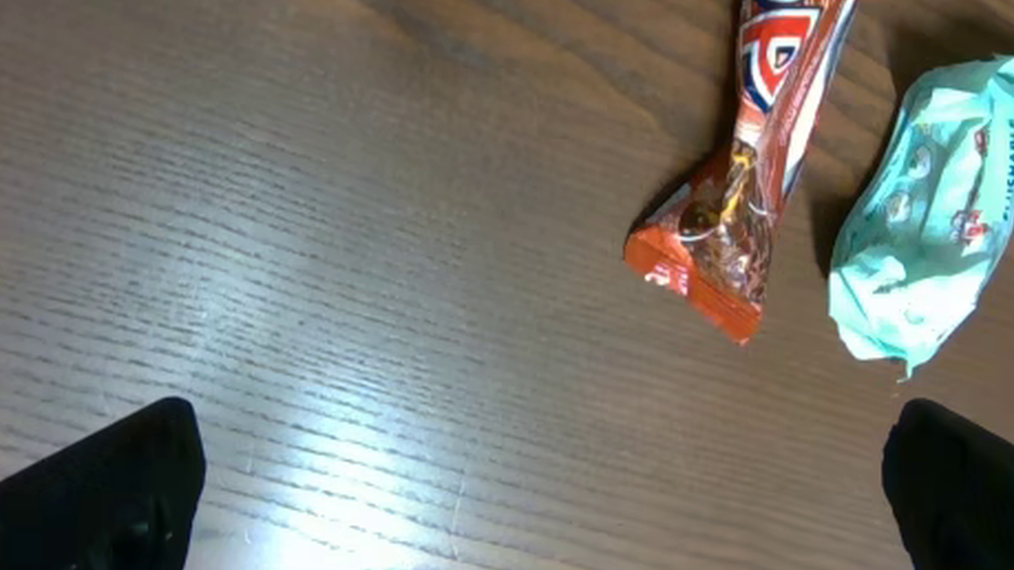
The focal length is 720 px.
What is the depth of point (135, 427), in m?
0.08
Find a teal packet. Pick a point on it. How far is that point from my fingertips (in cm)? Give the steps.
Where the fingertips would meet: at (536, 439), depth ~ 9.5 cm
Teal packet: at (922, 241), depth ~ 24.3 cm
Ahead = object depth - fingertip depth = 24.3 - 9.5 = 14.8 cm
Right of the fingertips ~ 13.0 cm
Down from the fingertips ~ -1.5 cm
Straight-line distance = sqrt(ahead**2 + right**2 + down**2) = sqrt(14.8**2 + 13.0**2 + (-1.5)**2) = 19.8 cm
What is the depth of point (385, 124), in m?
0.23
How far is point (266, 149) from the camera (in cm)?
23.0
